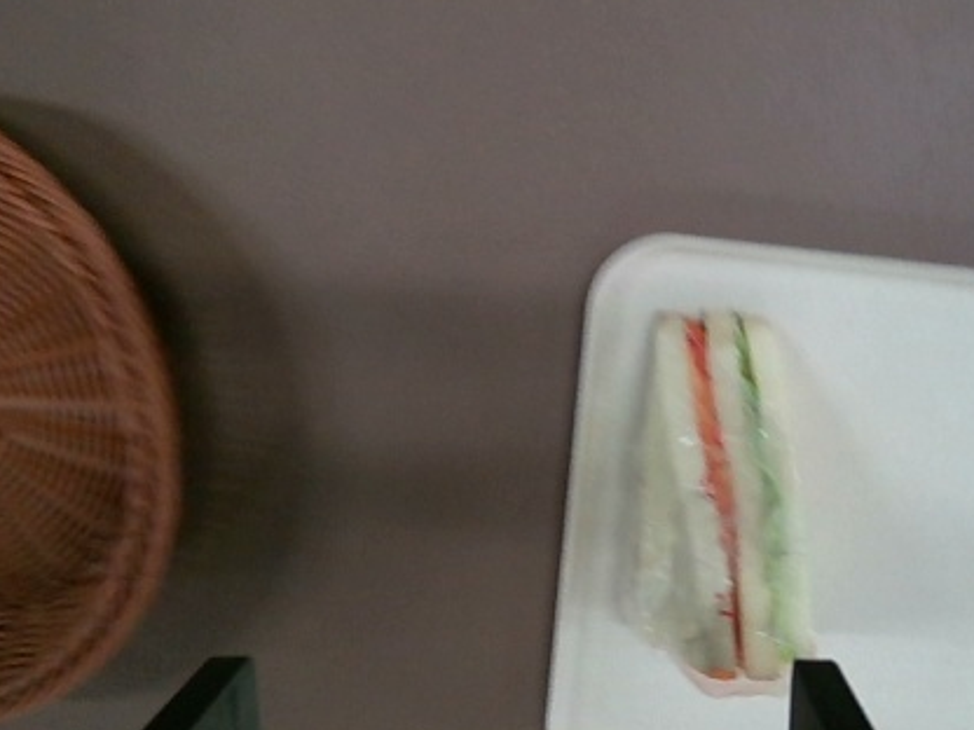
Estimate how much forward motion is left before the fingertips draw level with the round brown wicker basket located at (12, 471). Tell me briefly.
About 25.9 cm, forward only.

Does the round brown wicker basket appear on the left or right relative to the tool tip? Tell me briefly.
left

